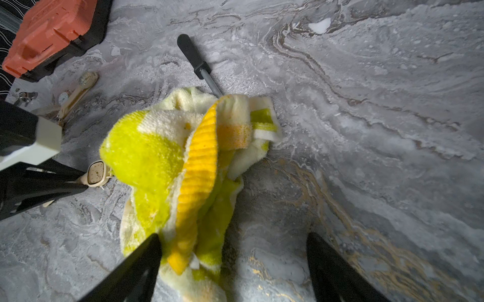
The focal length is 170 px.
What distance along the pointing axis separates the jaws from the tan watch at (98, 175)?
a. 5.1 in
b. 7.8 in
a.
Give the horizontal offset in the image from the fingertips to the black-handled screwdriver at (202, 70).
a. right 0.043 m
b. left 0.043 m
b.
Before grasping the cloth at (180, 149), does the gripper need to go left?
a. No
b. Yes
b.
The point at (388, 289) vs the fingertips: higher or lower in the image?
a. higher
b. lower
b.
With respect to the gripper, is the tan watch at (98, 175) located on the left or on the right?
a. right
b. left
b.
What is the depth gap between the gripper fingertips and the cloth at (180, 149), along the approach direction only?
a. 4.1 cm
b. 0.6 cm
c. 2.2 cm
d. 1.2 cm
a.
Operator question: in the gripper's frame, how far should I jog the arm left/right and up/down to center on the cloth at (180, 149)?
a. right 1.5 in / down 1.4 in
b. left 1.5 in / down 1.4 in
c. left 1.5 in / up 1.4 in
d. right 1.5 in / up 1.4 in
c.
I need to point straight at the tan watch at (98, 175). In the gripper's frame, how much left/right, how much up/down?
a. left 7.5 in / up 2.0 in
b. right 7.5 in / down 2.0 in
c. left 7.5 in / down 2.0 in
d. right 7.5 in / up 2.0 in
c.
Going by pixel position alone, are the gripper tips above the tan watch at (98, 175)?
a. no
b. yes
a.
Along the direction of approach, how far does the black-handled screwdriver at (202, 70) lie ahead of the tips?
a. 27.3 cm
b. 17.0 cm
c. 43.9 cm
b.
